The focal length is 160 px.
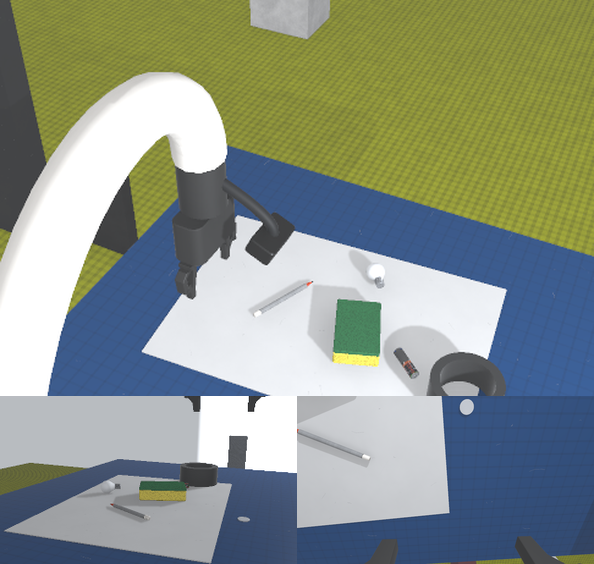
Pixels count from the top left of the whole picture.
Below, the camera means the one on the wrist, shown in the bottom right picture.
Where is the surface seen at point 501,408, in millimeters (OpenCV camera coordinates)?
(88, -113, 254)

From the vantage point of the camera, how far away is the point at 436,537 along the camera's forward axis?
353 mm

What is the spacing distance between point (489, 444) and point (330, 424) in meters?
0.254

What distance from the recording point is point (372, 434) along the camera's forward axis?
25.5 centimetres

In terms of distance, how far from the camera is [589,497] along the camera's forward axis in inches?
13.35

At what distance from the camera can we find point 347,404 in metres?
0.235

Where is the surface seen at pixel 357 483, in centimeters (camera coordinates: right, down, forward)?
(-15.7, 0.7, 28.7)

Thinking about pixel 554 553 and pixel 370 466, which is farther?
pixel 554 553

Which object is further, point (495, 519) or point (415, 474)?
point (495, 519)

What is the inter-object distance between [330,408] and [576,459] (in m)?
0.422

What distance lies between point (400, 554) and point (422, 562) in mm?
55

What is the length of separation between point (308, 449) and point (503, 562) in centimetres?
203.1

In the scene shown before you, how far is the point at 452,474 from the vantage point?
0.294 m

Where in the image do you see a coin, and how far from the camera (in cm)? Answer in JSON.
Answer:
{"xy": [466, 406], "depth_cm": 24.8}

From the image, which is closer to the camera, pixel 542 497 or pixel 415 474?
pixel 415 474

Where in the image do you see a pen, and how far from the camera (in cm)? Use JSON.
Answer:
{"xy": [333, 444], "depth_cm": 25.0}

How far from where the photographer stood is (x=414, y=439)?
26.3cm

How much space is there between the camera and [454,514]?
0.331m

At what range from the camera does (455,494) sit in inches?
12.27
